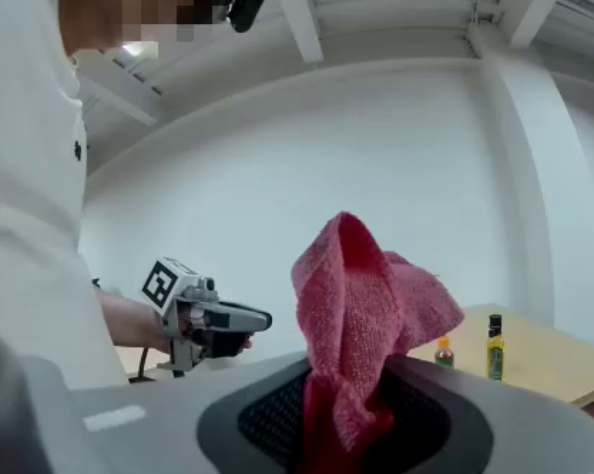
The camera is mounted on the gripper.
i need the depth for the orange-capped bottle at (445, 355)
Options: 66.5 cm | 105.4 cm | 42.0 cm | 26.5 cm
42.0 cm
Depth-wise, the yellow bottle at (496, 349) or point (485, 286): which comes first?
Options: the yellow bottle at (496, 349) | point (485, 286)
the yellow bottle at (496, 349)
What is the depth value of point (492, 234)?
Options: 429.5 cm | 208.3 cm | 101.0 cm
101.0 cm
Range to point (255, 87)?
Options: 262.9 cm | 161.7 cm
161.7 cm
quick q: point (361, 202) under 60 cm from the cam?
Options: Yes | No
No
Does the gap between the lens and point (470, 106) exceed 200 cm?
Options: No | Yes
No
